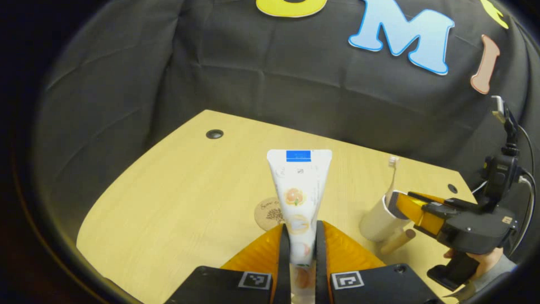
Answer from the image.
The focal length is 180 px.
- Say the depth of point (337, 74). Answer in mm. Format: JSON
- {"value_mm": 592}
- camera to point (385, 102) distance pls
Answer in mm. Format: JSON
- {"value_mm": 570}
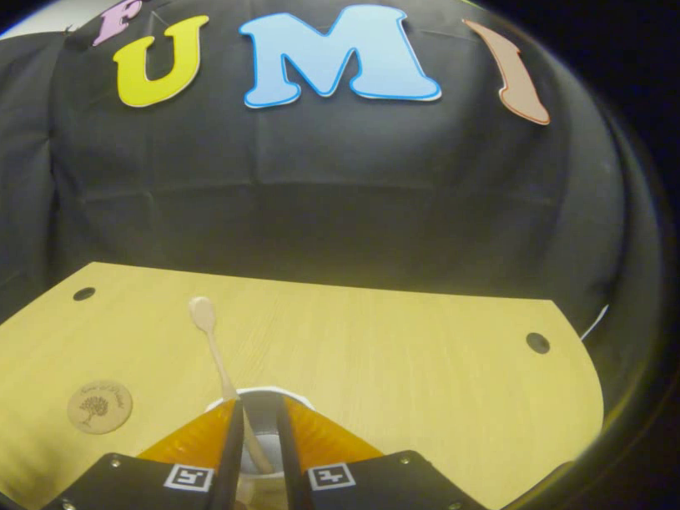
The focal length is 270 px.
- Say the depth of point (224, 226). Answer in mm. Format: JSON
- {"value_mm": 503}
- camera to point (87, 285) distance pls
Answer in mm. Format: JSON
- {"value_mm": 377}
